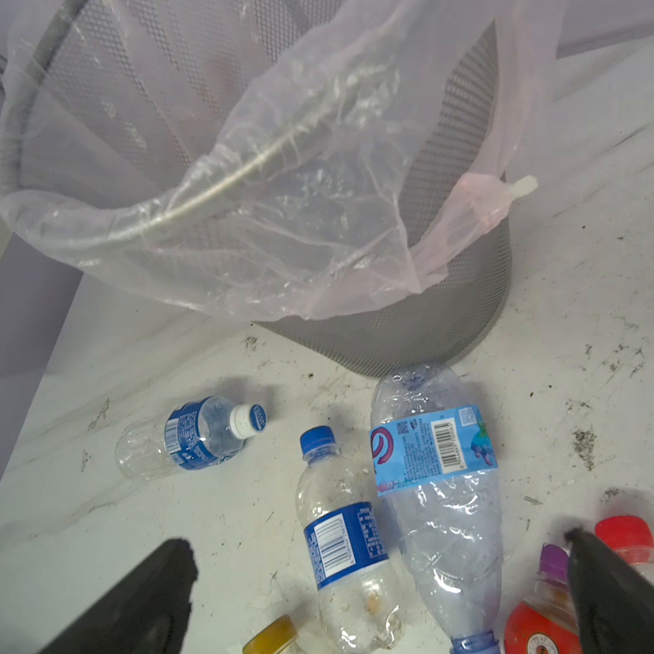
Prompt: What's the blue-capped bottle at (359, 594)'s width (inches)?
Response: 2.1 in

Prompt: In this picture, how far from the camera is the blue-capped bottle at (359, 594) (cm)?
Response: 27.3 cm

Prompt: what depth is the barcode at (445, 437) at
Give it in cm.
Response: 30.2 cm

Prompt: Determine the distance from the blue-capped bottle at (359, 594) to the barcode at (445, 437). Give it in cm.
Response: 11.8 cm

